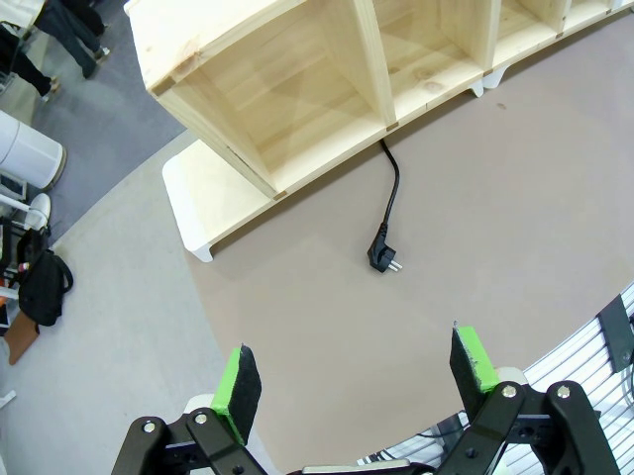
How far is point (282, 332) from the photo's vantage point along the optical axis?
1.765ft

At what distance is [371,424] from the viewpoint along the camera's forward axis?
46.7cm

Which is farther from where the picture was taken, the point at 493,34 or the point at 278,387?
the point at 278,387

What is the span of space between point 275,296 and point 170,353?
3.924 feet

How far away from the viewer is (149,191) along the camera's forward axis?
1.742m

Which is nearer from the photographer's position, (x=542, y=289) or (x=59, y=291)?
(x=542, y=289)

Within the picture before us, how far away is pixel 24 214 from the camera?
2.080m

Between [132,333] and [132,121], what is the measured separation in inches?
50.32

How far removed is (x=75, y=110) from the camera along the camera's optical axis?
223.3cm

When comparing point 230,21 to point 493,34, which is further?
point 493,34

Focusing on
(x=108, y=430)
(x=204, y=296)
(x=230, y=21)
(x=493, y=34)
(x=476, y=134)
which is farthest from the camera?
(x=108, y=430)

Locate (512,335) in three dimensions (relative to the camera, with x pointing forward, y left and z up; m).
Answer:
(0.438, -0.273, -0.130)

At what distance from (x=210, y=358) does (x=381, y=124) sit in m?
1.279

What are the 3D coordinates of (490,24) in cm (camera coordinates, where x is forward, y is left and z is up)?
(36.9, -22.7, 28.6)

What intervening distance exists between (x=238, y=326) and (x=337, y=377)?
7.11 inches

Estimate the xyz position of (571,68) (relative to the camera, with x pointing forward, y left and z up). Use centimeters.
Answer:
(48.9, -47.1, 32.3)

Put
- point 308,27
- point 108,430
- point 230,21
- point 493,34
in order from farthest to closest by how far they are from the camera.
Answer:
point 108,430, point 308,27, point 493,34, point 230,21

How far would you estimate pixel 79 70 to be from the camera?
7.893 ft

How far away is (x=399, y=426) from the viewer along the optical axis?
454 millimetres

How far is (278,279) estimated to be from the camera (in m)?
0.560

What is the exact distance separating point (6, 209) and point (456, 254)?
307.9 cm

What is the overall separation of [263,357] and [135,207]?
60.98 inches

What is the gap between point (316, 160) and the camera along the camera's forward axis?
1.662ft
